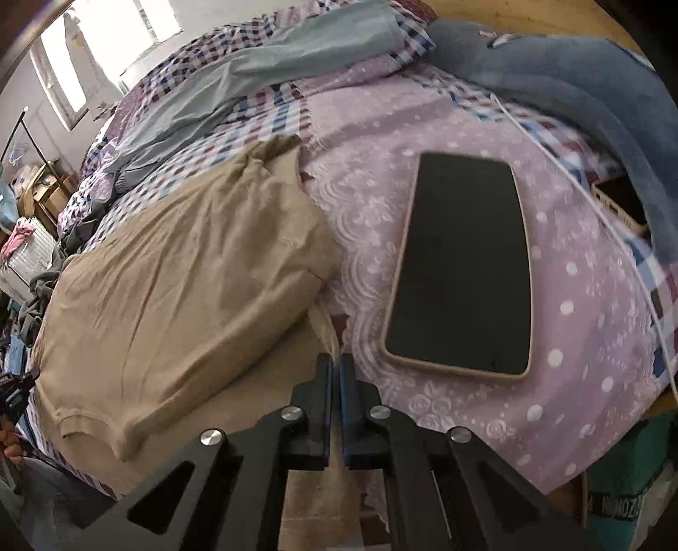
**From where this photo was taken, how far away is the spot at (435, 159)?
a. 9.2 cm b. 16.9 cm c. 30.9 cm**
b

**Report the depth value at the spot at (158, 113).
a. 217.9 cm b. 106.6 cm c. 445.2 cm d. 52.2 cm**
d

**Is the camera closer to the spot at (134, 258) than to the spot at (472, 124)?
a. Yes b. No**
a

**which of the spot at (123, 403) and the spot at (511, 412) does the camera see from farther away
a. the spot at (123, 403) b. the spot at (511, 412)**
a

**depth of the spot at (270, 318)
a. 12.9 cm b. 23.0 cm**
a

